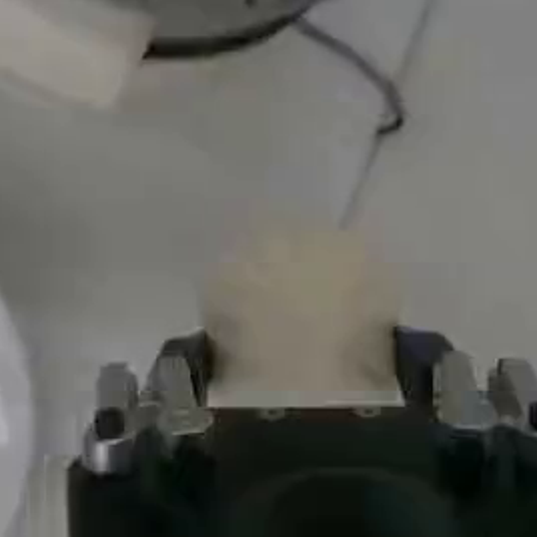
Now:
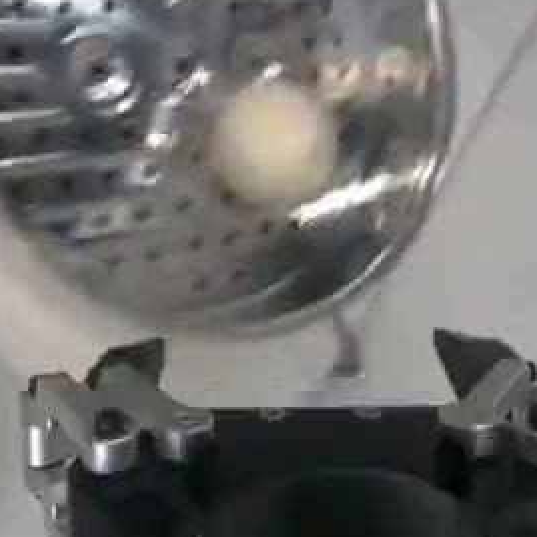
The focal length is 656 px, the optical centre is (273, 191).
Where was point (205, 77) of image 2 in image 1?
out of view
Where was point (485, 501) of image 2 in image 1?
on the gripper
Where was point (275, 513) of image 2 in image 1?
on the gripper
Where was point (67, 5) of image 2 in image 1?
out of view
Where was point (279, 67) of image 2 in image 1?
out of view
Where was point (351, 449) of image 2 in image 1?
on the gripper
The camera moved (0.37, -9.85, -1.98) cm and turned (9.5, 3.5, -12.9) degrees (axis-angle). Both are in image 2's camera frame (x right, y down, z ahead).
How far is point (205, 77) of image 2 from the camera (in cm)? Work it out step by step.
Same point in image 1: out of view, so can't triangulate
Estimated depth: about 38.5 cm
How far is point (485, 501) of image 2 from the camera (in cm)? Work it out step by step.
Same point in image 1: it moves with the camera, so can't triangulate
Estimated depth: about 11.6 cm
